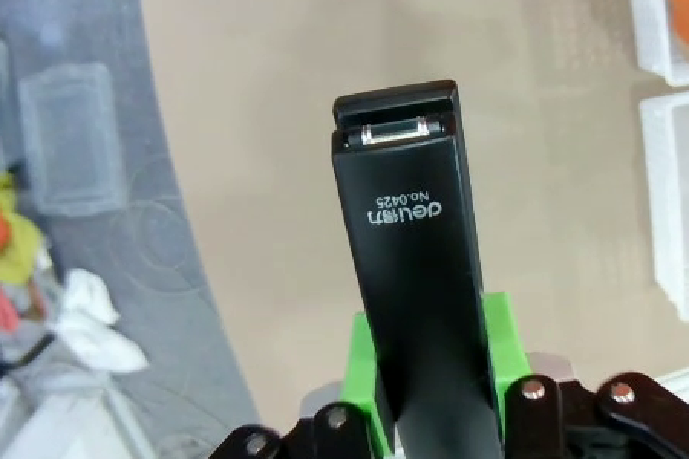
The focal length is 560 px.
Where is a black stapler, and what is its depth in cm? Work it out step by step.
Position in the image: (420, 292)
Edge pixels: (363, 298), (482, 282)
Size in the image = sqrt((482 - 363)**2 + (298 - 282)**2) = 120 px
Physical size ~ 2.6 cm
Depth = focal length * physical size / size in the image = 560 * 2.6 / 120 = 12.1 cm
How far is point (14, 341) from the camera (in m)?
1.37
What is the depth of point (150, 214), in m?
1.38
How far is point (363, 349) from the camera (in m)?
0.13
